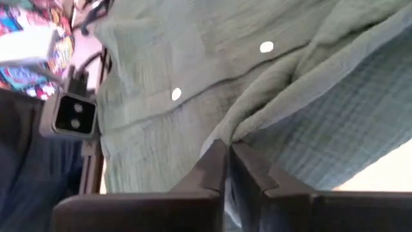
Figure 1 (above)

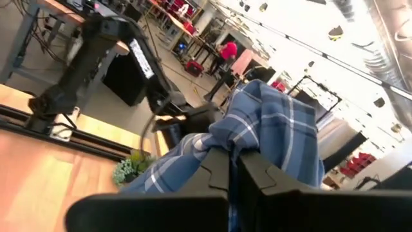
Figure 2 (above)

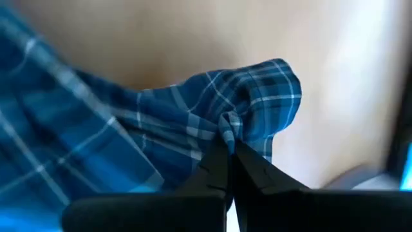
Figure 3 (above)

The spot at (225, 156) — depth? 8.2 cm
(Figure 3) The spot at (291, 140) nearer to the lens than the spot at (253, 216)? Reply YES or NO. NO
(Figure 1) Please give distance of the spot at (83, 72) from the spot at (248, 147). 25.3 cm
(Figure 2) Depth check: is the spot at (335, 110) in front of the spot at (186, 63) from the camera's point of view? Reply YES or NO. YES
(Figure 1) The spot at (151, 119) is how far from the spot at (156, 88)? 3.4 cm
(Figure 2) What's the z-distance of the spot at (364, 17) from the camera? 273.0 cm
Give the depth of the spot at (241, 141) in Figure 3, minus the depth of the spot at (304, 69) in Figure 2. -420.8 cm
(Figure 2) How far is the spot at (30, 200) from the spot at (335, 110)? 403.1 cm
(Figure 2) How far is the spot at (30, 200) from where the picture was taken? 47.6 cm
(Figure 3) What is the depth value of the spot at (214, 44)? 16.6 cm
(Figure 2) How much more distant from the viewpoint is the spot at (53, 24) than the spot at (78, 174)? 172.5 cm
